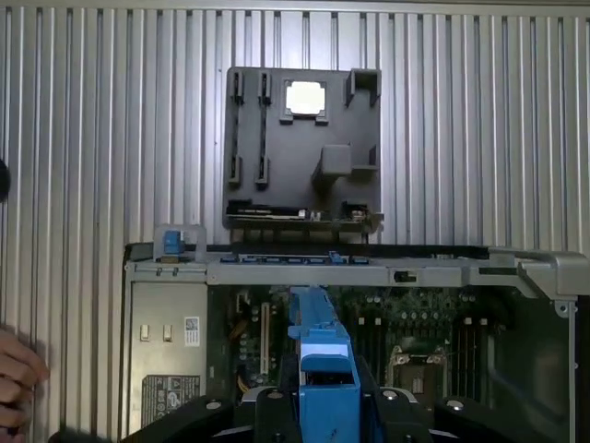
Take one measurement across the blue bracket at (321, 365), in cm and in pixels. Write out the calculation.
Actual size ~ 1.7 cm
Opposite edges: (300, 368), (354, 361)
Size in pixels = sqrt((354 - 300)**2 + (368 - 361)**2) = 54 px
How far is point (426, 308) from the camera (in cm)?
46.8
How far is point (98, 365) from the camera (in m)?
0.475
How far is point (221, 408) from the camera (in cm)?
9.0
